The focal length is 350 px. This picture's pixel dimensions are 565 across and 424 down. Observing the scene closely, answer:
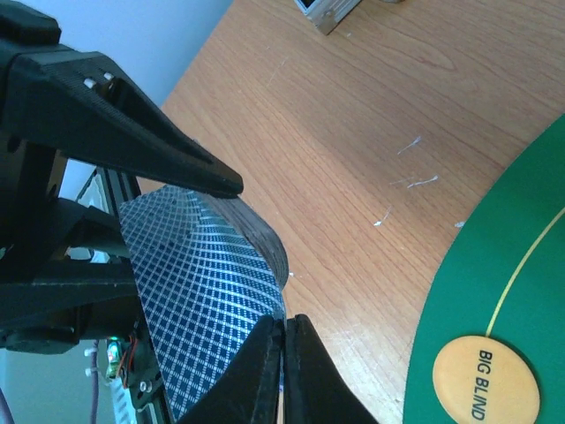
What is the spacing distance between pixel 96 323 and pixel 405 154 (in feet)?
1.073

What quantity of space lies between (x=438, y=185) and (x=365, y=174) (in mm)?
54

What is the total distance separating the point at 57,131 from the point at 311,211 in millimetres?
208

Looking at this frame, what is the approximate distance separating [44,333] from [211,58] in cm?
35.6

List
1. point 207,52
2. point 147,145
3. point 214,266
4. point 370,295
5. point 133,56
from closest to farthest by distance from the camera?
point 147,145
point 214,266
point 370,295
point 207,52
point 133,56

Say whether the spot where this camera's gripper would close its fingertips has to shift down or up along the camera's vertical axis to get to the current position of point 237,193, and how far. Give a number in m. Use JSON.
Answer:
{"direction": "up", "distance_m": 0.040}

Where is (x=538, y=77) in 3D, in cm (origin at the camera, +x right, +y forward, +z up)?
(15.2, 20.3, 7.9)

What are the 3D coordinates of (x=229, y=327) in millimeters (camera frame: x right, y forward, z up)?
(-18, 117, -40)

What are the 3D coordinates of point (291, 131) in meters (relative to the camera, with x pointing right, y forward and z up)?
(0.009, 0.321, 0.073)

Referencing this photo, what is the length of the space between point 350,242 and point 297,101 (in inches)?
5.89

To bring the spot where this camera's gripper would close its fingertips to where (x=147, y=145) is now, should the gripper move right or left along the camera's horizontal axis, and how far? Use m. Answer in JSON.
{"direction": "left", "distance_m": 0.045}

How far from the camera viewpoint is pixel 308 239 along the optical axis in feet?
0.918

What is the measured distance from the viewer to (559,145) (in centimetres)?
18.7

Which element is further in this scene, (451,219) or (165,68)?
(165,68)

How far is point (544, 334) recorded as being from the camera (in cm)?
17.2

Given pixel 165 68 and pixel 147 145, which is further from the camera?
pixel 165 68

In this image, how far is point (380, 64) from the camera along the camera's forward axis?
0.277 meters

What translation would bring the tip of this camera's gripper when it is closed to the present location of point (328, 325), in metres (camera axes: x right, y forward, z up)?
(0.032, 0.155, -0.051)

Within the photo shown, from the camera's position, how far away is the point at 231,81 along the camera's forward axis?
1.322ft

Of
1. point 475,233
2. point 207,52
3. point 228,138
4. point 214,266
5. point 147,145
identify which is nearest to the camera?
point 147,145

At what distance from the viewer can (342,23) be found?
0.314 metres

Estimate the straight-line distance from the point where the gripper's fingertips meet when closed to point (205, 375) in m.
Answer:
0.034

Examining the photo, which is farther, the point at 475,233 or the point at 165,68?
the point at 165,68

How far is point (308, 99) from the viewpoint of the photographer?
0.318 metres

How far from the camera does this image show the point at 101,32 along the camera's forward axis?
0.461 m

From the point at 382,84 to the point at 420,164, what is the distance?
7.8 cm

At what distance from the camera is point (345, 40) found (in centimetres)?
30.6
